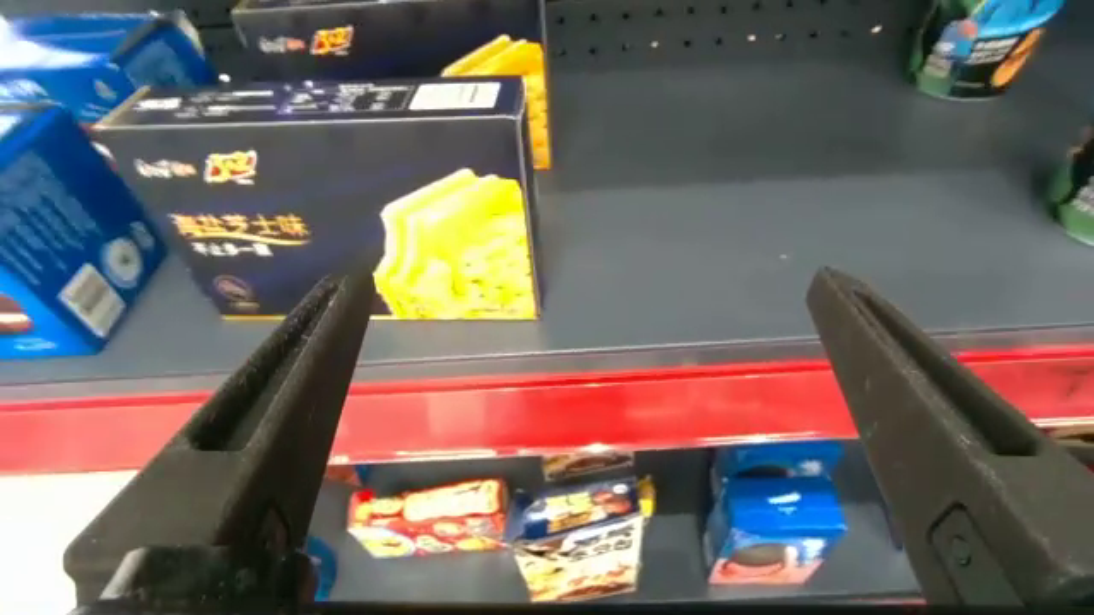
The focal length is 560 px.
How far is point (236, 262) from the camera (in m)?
0.247
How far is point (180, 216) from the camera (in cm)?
22.9
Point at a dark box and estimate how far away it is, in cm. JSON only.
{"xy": [294, 178], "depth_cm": 21.4}
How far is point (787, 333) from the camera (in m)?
0.255
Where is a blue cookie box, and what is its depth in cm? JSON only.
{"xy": [74, 224], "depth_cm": 25.3}
